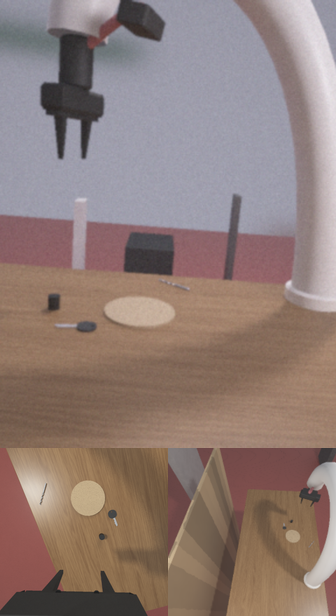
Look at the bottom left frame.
The separation between the fingertips and the drill bit at (43, 493) measures 256 millimeters.
Measured from the camera, the key at (113, 515) is 341 millimeters away.
From the hand camera's perspective, the cap at (101, 536) is offset from the gripper centerline by 7 millimeters up.
